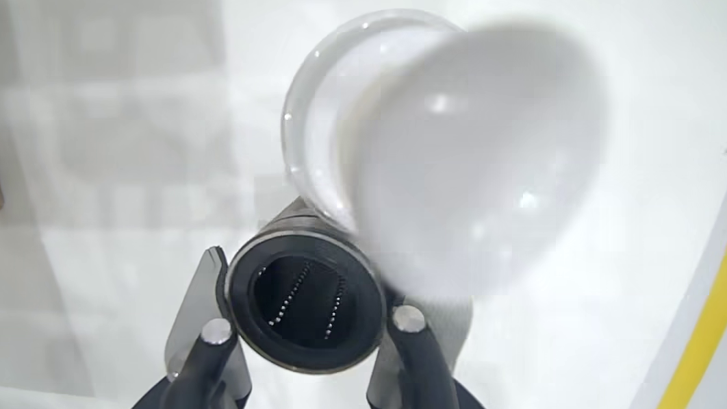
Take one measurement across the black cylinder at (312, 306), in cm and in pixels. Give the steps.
True size ≈ 4.9 cm
Endpoints: (254, 238), (359, 362)
Size in the image = √((359 - 254)² + (362 - 238)²) = 162 px
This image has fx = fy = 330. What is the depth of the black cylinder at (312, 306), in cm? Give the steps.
Depth = focal length × true size / size in the image = 330 × 4.9 / 162 = 10.0 cm
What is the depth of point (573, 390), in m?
0.19
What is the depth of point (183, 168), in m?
0.16
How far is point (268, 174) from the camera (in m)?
0.16
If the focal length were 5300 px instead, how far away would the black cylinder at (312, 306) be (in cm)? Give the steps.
Depth = focal length × true size / size in the image = 5300 × 4.9 / 162 = 160.3 cm
